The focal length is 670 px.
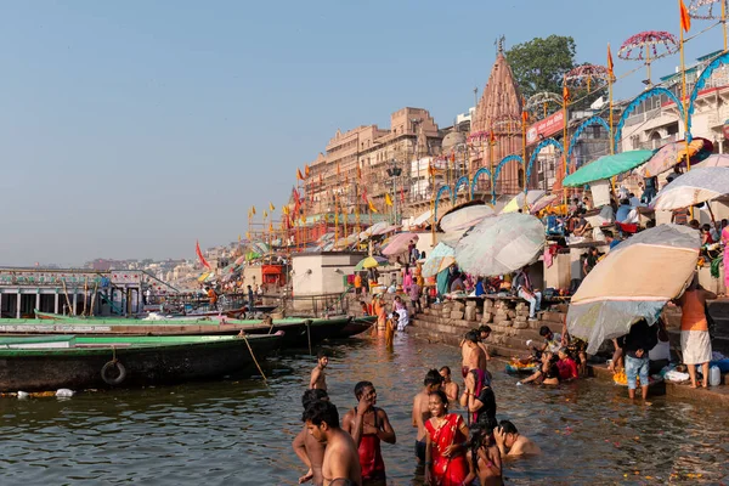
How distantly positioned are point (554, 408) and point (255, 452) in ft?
15.9

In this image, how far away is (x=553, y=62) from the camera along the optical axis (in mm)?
66750

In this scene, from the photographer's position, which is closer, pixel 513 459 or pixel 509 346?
pixel 513 459

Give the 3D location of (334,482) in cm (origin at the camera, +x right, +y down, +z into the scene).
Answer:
(-20, 160, 448)

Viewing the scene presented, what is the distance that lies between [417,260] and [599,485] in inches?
862

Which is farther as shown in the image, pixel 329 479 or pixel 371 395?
pixel 371 395

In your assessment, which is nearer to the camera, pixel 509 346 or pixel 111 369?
pixel 111 369

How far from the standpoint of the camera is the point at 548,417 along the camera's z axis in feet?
34.1

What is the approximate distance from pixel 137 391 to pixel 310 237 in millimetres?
53412

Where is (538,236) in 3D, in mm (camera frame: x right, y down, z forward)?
(4345, -167, 16797)

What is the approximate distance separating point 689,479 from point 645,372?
12.2 feet

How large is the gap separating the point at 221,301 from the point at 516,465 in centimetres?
3438

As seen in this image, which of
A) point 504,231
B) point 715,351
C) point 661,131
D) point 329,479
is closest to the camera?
point 329,479

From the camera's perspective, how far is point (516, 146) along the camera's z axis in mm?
52906

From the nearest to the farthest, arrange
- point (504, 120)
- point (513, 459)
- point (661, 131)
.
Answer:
point (513, 459)
point (661, 131)
point (504, 120)

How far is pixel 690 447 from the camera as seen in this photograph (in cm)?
838

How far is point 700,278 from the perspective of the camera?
14773mm

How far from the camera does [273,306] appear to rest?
36.1 meters

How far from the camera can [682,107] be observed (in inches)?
708

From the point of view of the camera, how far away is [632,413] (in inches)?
400

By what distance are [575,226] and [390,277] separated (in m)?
13.7

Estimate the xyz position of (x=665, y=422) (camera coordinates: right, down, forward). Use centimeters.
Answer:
(426, 254, 954)

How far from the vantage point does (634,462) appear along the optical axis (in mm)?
8000
